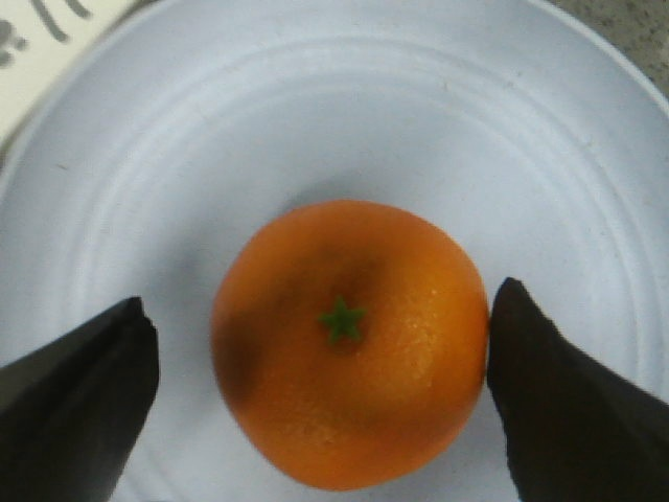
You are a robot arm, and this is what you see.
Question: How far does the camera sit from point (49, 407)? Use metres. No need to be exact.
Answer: I'd say 0.07 metres.

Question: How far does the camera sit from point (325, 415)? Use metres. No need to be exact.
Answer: I'd say 0.11 metres.

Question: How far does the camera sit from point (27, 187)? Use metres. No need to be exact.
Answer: I'd say 0.16 metres.

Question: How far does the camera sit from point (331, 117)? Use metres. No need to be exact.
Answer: I'd say 0.18 metres.

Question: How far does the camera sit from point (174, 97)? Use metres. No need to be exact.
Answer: I'd say 0.17 metres.

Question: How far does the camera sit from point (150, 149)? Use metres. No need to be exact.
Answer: I'd say 0.17 metres.

